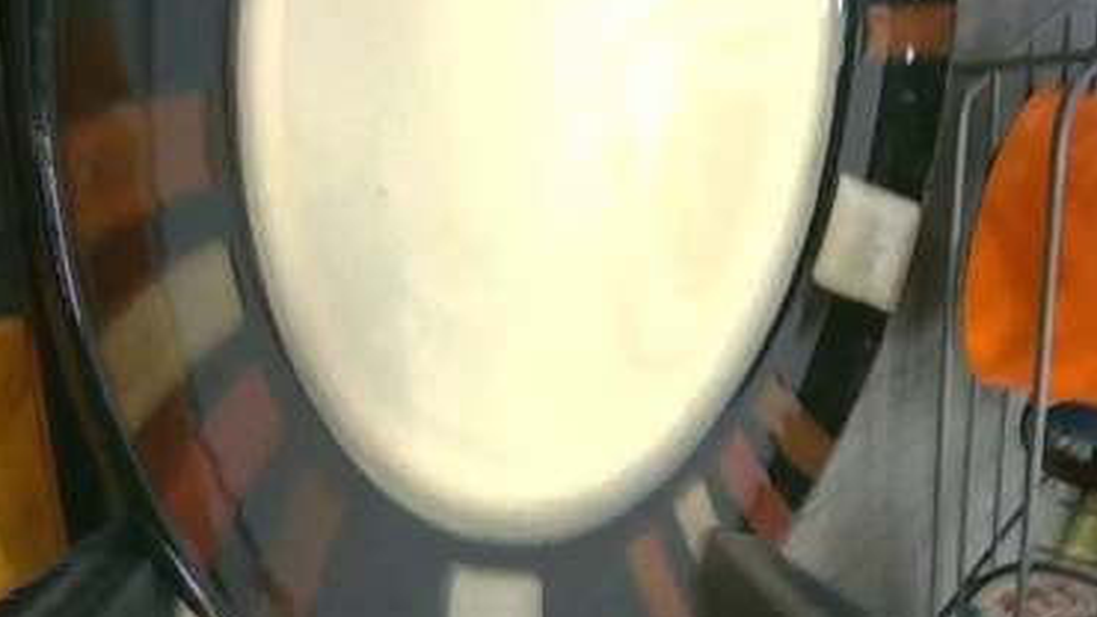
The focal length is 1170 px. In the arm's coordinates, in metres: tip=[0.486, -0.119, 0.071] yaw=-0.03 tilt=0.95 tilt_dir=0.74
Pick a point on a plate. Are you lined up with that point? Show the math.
Plate: pixel (481, 40)
Where the gripper would land, going straight down: (327, 504)
Gap right in the image ≈ 0.039 m
Gap up in the image ≈ 0.063 m
Image right, in the arm's axes = (cos(yaw), sin(yaw)) = (cos(-0.03), sin(-0.03)) = (1.000, -0.030)
Image up, in the arm's axes = (-sin(yaw), cos(yaw)) = (0.030, 1.000)
Move = gap right × image right + gap up × image up = 0.039 × (1.000, -0.030) + 0.063 × (0.030, 1.000) = (0.041, 0.062) m
Goal = tip + move = (0.486, -0.119) + (0.041, 0.062) = (0.527, -0.057) m
Length of the move = √(0.041² + 0.062²) = 0.074 m
Lined up (within 0.02 m)? 0.074 ≥ 0.02, so no
